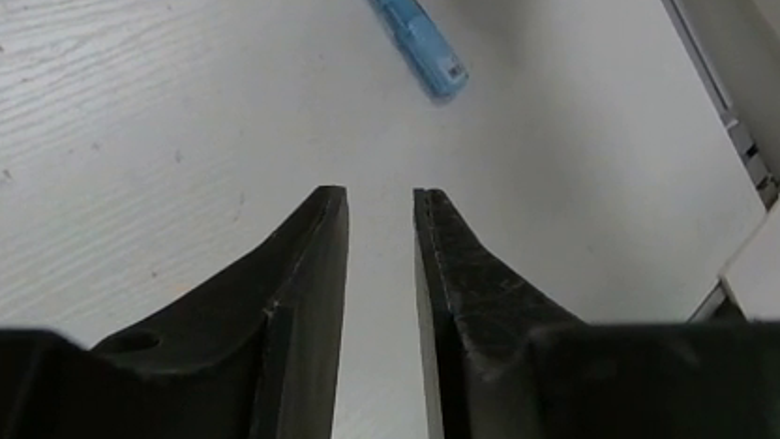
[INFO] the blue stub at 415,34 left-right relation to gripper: Right
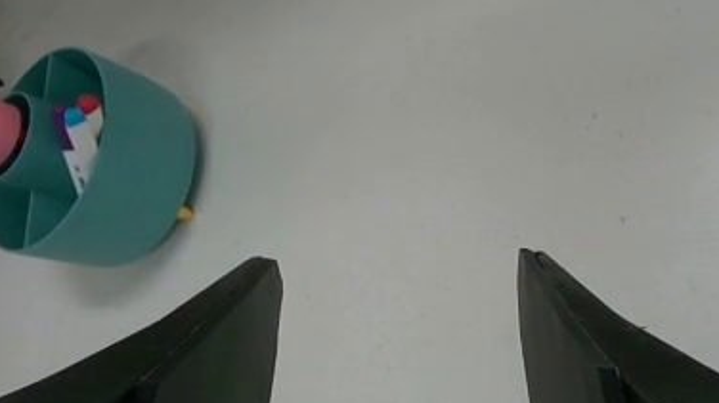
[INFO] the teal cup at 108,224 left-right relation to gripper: Left
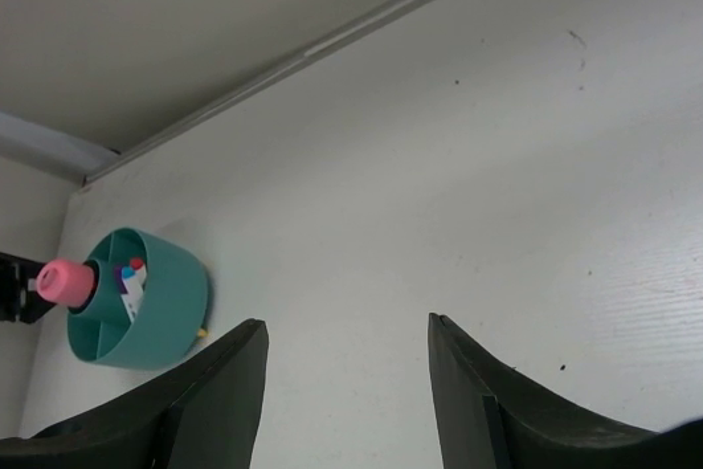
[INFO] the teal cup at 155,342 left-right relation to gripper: Left
